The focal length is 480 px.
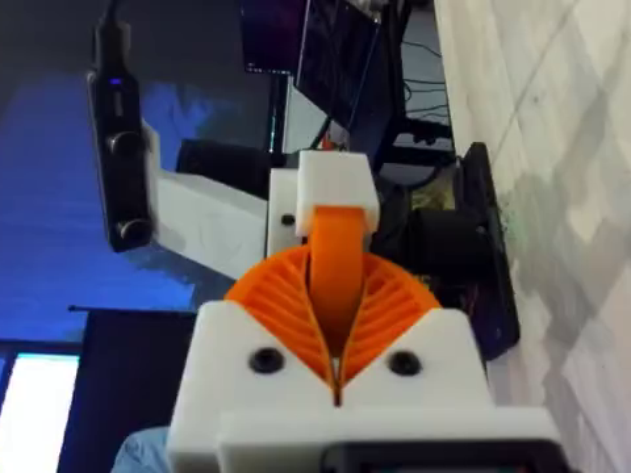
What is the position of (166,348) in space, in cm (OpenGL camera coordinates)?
(-57.1, -43.2, -186.3)

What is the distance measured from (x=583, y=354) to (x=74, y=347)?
237.4cm

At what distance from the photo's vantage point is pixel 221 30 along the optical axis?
281.6cm

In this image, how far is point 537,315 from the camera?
1.152ft

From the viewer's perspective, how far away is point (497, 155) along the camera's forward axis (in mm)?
434

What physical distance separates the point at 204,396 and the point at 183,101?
9.084 feet

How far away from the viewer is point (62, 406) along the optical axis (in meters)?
2.194

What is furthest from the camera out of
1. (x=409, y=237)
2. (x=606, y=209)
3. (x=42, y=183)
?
(x=42, y=183)

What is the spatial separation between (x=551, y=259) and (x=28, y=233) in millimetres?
2556

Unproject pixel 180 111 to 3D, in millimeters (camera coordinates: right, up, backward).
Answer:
(-739, 691, -2649)

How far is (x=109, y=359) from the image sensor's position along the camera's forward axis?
5.972ft

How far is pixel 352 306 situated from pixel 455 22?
0.533m

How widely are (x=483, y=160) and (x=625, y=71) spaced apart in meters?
0.179

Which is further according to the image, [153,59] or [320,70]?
[153,59]

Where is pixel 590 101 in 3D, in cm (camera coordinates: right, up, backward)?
(17.6, 8.6, -30.3)

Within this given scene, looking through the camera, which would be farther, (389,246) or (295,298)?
(389,246)

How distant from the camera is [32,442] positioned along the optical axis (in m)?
2.139

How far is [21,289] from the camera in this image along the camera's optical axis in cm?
228.9

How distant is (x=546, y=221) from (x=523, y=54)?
14.9 cm

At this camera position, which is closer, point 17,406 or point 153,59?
point 17,406

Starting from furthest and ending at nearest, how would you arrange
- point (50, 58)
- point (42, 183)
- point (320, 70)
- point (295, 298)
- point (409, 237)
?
point (50, 58), point (42, 183), point (320, 70), point (409, 237), point (295, 298)

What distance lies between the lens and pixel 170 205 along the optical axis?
316 millimetres

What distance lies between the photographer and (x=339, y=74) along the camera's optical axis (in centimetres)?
101.9
